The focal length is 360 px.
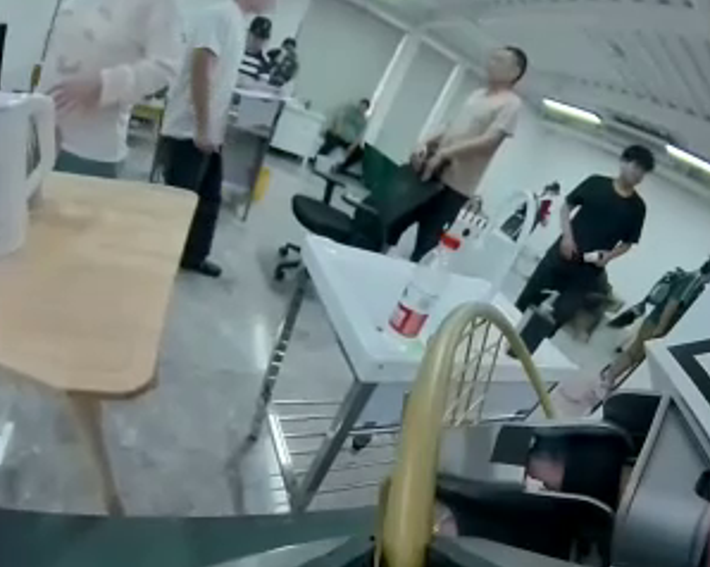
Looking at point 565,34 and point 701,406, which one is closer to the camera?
point 701,406

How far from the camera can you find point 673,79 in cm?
248.8

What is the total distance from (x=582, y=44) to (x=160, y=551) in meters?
4.800

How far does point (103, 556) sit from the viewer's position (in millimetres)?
521

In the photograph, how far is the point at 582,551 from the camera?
3.87 inches

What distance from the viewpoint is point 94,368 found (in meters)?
0.422

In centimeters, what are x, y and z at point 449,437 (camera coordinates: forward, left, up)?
(14.8, -4.2, -6.9)

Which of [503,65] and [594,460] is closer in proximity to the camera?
[594,460]

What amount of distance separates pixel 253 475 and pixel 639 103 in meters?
5.051

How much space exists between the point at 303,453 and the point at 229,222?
2.139 m

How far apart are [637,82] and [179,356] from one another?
15.473ft

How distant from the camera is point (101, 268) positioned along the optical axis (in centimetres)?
60.2

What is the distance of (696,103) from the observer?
2.497m

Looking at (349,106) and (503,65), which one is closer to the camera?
(503,65)

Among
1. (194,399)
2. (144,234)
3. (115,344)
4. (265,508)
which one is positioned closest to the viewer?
(115,344)

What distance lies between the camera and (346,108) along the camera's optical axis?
556.4 cm

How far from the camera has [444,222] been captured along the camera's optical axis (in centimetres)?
244.8

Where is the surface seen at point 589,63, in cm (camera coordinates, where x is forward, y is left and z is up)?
(335.9, -251.3, 261.5)

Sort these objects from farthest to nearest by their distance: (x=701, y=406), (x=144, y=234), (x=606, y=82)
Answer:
(x=606, y=82) → (x=144, y=234) → (x=701, y=406)

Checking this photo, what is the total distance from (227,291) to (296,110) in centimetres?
403.4

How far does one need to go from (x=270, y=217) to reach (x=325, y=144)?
10.075ft

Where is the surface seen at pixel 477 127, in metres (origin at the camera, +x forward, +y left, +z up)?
(2.148, -0.740, 1.003)

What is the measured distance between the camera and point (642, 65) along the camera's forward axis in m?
2.670
